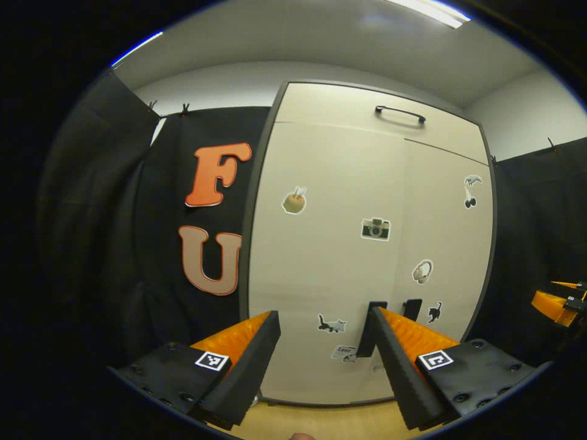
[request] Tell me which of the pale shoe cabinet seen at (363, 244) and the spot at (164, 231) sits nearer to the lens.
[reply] The pale shoe cabinet seen at (363, 244).
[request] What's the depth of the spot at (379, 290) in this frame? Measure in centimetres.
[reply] The depth is 29.7 centimetres.
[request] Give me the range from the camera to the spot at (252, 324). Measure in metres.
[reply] I'd estimate 0.121 metres.
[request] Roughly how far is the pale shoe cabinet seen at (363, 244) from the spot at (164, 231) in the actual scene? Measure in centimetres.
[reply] It comes to 82.5 centimetres.
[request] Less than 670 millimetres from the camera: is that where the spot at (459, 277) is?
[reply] Yes
